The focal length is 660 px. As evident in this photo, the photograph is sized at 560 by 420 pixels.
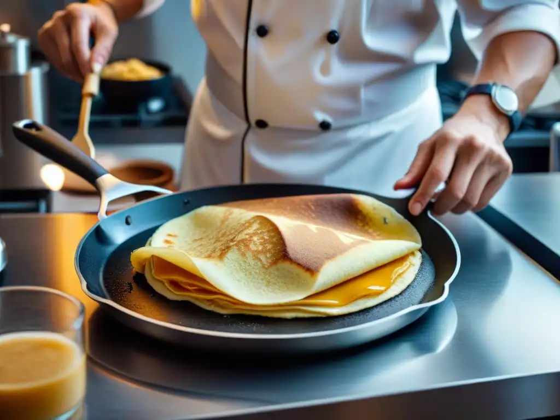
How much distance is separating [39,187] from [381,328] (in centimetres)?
186

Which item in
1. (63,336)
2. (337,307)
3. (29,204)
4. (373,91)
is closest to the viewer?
(63,336)

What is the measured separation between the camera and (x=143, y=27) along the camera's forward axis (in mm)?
2842

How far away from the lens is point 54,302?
0.64 m

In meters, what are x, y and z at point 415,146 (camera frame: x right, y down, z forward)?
(0.31, -0.15, 1.51)

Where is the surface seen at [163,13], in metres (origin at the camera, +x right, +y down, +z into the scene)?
(-0.50, -0.84, 2.83)

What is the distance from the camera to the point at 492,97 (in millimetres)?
1163

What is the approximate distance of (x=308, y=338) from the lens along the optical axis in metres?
0.68

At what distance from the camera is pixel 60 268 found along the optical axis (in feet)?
3.14

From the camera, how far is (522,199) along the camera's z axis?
1298 millimetres

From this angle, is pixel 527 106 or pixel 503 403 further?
pixel 527 106

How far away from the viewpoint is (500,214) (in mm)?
1173

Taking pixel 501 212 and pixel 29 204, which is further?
pixel 29 204

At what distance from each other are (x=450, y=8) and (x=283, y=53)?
1.22 ft

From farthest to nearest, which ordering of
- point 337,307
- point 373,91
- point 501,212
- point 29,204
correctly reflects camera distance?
point 29,204, point 373,91, point 501,212, point 337,307

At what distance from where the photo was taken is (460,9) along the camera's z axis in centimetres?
139

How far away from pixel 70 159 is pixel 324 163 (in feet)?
1.98

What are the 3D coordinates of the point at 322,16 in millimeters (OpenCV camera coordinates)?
(87, -392, 1337)

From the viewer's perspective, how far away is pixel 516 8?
128cm

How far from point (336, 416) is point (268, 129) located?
0.90 m

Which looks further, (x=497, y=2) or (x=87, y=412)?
(x=497, y=2)

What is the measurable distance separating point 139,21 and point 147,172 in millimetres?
1016

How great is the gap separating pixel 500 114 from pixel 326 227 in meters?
0.42
